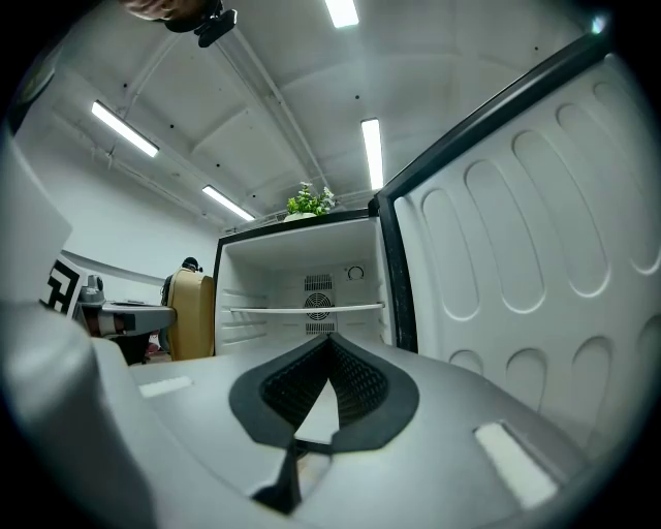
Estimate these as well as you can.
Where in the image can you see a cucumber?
No cucumber visible

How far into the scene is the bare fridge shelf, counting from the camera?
0.304m

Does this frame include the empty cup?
No

